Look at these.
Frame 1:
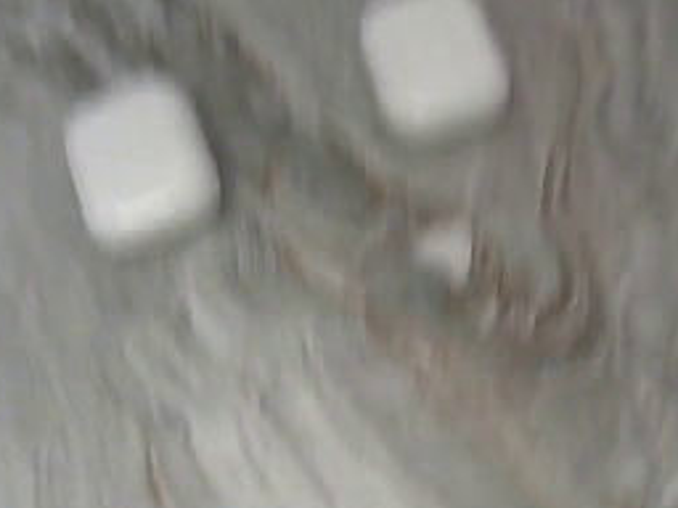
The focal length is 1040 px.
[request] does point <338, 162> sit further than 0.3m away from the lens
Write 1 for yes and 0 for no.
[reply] 1
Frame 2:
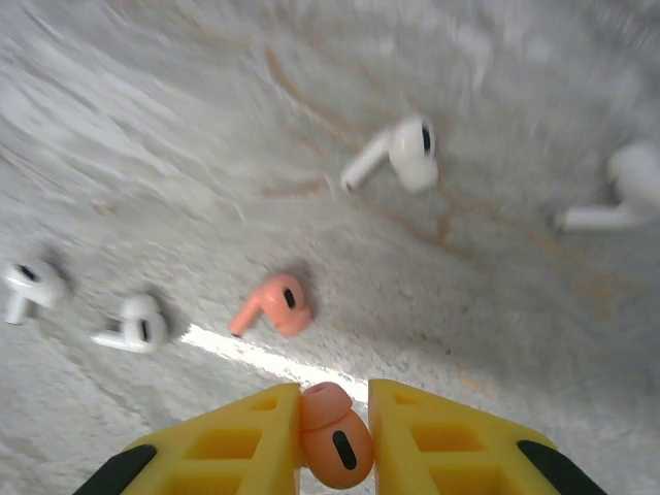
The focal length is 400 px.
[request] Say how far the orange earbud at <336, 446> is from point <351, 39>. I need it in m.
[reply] about 0.122m
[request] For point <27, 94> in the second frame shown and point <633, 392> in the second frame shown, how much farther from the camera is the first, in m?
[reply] about 0.045m
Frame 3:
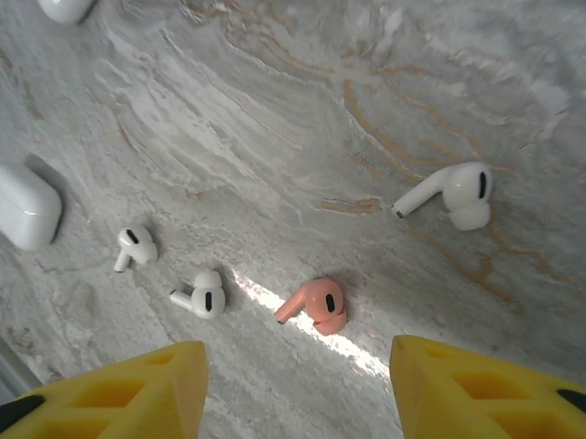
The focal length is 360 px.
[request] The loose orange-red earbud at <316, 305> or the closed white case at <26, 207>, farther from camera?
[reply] the closed white case
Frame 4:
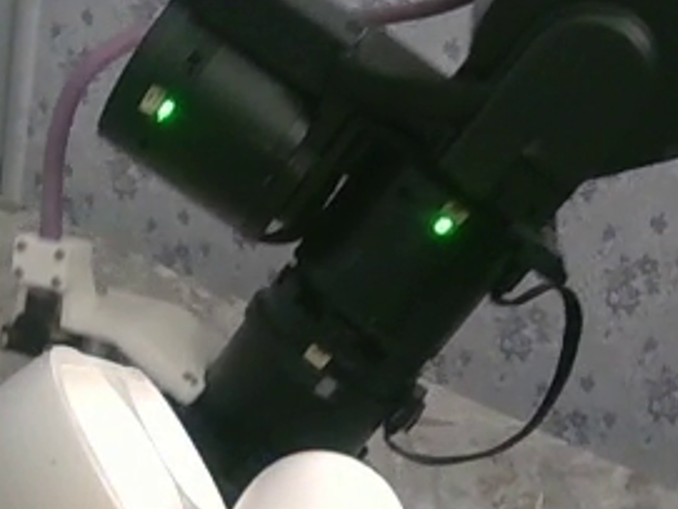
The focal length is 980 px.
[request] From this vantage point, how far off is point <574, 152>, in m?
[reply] about 0.236m
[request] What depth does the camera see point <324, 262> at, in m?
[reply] about 0.259m
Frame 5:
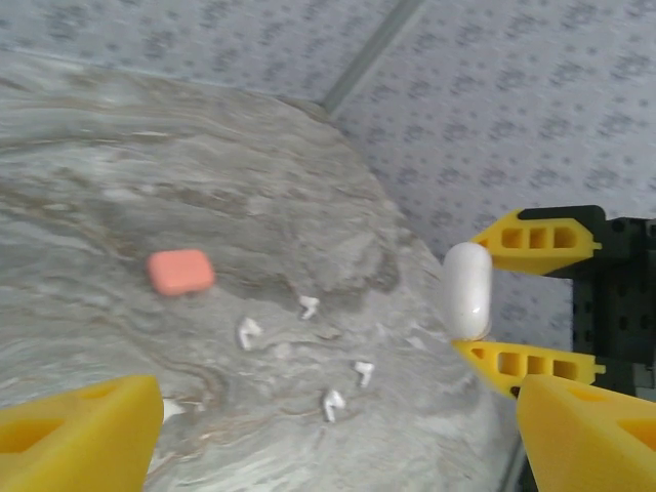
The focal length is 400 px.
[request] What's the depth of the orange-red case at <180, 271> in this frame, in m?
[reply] about 0.374m
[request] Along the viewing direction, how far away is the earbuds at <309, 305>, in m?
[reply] about 0.484m
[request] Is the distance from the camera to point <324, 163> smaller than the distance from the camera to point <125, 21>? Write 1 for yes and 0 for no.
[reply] 0
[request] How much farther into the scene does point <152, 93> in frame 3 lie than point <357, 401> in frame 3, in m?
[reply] about 0.048m
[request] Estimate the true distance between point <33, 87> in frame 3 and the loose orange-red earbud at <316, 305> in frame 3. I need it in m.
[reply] about 0.246m
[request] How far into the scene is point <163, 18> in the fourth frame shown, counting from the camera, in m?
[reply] about 0.250m
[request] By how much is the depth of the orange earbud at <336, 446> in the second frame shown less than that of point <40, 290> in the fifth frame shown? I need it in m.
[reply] 0.224m
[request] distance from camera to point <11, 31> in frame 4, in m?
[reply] about 0.822m
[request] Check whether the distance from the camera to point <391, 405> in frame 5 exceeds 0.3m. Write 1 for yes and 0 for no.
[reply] 1
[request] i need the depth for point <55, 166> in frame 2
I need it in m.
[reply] about 0.166m
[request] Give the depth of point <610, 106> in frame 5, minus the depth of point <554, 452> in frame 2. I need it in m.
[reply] 0.589m
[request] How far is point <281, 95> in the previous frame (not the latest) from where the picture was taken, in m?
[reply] about 0.248m
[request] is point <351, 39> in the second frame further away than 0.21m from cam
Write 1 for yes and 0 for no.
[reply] 0
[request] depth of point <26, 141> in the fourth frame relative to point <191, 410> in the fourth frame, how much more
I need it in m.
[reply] about 0.586m
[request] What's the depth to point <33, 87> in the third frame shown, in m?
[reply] about 0.240m
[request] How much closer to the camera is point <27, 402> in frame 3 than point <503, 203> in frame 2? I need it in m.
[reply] 0.065m
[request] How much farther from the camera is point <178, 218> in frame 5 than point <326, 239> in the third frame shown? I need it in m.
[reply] 0.287m
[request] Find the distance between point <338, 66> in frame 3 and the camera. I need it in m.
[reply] about 0.144m
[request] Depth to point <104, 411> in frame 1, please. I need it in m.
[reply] about 0.333m
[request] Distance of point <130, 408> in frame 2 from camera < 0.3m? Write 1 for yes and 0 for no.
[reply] 1
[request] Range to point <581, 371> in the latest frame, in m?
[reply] about 0.158m
